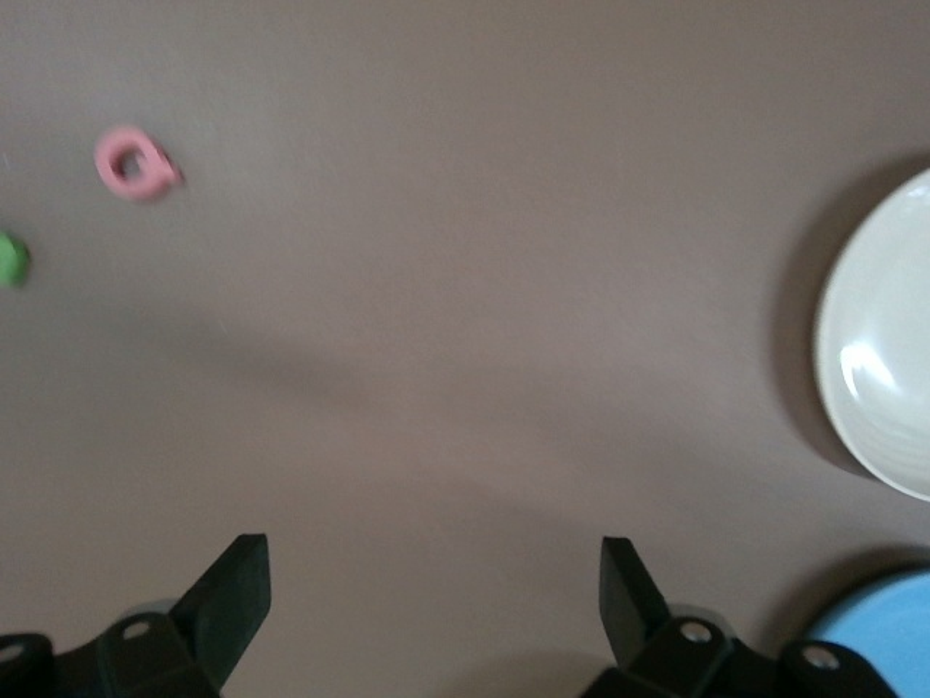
Centering the claw on the plate seen at (874, 319) means moving it two hundred forty-three millimetres to the right and sixty-nine millimetres up.
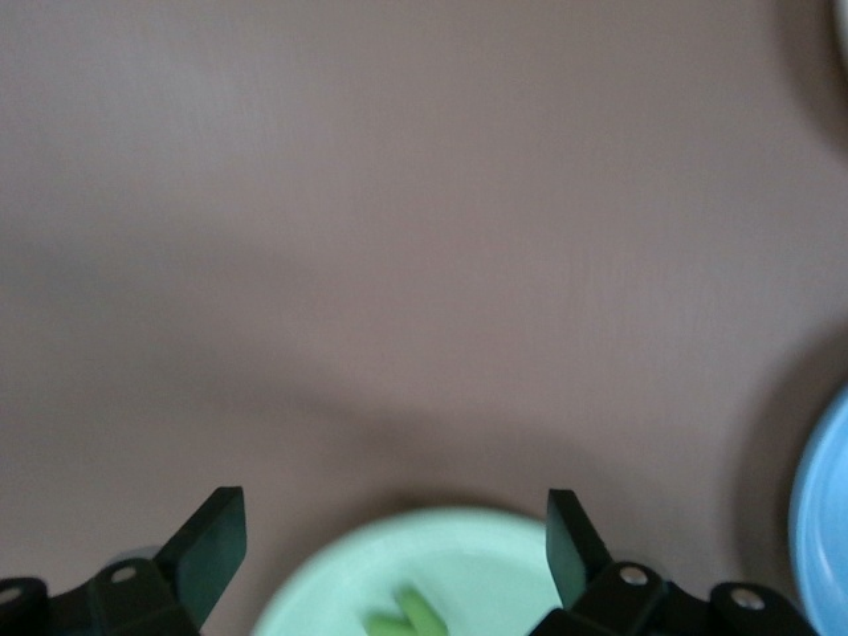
Centering the claw on the green plate seen at (475, 562) means moving it thirty-two millimetres to the right and fifty-six millimetres down.
